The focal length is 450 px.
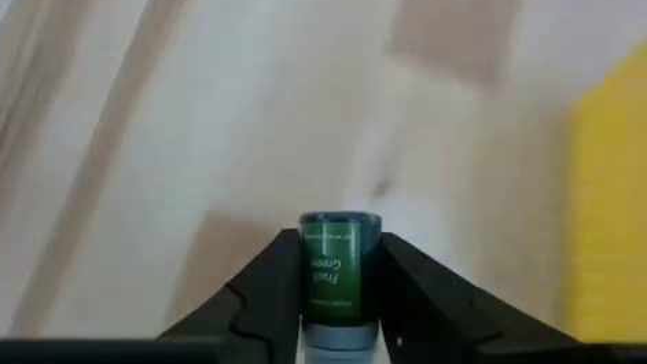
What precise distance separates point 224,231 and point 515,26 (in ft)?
0.461

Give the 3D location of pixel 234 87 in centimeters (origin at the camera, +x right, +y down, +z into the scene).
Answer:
(-3.2, -3.4, 15.7)

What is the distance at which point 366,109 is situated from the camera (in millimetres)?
165

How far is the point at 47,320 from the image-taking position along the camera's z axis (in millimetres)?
134

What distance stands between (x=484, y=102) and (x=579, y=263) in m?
0.067

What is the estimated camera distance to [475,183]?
168 mm

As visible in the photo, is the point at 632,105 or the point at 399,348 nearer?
the point at 399,348

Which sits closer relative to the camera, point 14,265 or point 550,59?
point 14,265

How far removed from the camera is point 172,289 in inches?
5.61

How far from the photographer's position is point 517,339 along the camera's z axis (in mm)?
61

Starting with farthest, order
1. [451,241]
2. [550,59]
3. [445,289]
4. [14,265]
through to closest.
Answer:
[550,59]
[451,241]
[14,265]
[445,289]

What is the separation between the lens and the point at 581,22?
189 mm

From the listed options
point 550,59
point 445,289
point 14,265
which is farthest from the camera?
point 550,59

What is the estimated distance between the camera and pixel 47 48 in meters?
0.148

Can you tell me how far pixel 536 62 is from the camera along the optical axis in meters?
0.182

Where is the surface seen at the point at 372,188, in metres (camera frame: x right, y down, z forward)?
(0.017, 0.002, 0.160)

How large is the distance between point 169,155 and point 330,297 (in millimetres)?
85

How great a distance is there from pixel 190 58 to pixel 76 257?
0.078m

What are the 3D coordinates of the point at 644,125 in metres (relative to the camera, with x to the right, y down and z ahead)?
(0.092, -0.016, 0.132)

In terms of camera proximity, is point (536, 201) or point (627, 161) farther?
point (536, 201)

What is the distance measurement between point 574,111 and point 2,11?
0.213 m

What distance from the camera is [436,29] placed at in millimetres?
176

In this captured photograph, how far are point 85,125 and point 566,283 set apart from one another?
17.8 centimetres
